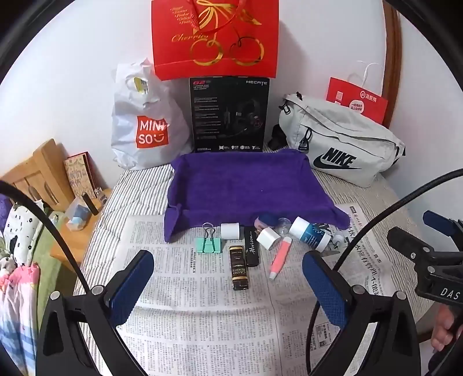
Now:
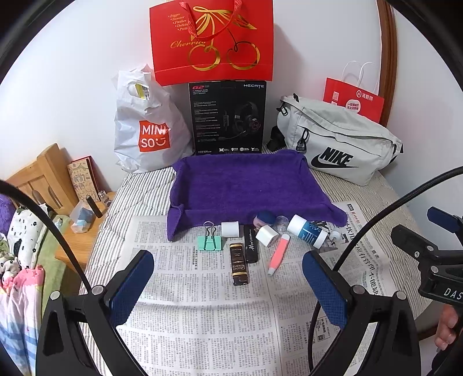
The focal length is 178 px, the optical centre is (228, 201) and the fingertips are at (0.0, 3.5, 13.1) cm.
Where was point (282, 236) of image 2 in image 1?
[284, 239]
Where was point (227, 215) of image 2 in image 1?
[227, 216]
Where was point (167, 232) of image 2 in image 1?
[165, 233]
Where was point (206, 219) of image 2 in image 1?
[205, 220]
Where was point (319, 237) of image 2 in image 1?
[322, 241]
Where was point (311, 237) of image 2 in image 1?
[313, 240]
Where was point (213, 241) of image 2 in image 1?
[213, 243]
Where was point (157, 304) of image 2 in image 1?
[154, 309]
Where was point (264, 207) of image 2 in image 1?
[265, 208]
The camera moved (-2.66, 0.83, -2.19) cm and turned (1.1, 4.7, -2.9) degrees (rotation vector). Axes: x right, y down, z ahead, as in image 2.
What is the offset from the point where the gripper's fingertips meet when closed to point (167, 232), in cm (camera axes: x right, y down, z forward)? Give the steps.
Same point in image 1: (165, 233)
Lens distortion: too large to triangulate
Estimated depth: about 31.4 cm
Right of the camera: about -11.2 cm
Down from the camera: about 5.7 cm
Offset = (right, down, depth) - fingertips = (-11.2, 5.7, 31.4) - (0.0, 3.5, 13.1) = (-11.2, 2.2, 18.3) cm
Would closing now pinch that exact spot? no
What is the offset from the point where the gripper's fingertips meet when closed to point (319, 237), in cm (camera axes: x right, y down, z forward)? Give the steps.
Same point in image 1: (322, 241)
Lens distortion: too large to triangulate
Estimated depth: about 28.2 cm
Right of the camera: about 16.2 cm
Down from the camera: about 6.4 cm
Offset = (right, down, depth) - fingertips = (16.2, 6.4, 28.2) - (0.0, 3.5, 13.1) = (16.2, 2.9, 15.1) cm
Would closing now pinch that exact spot? no
